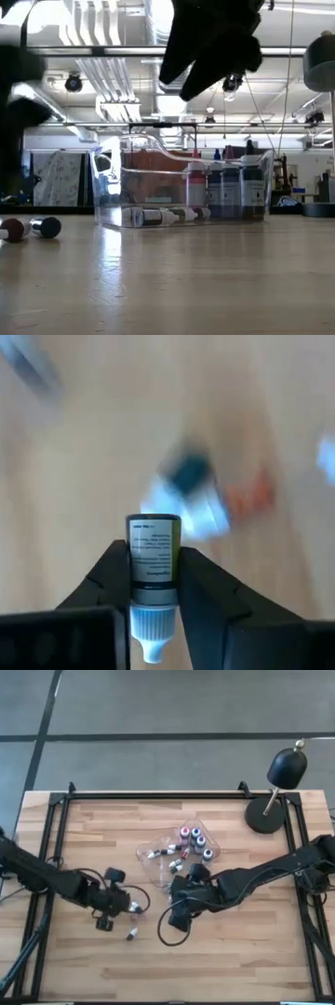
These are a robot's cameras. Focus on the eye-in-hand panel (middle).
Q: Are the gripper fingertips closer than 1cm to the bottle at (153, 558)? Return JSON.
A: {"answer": false}
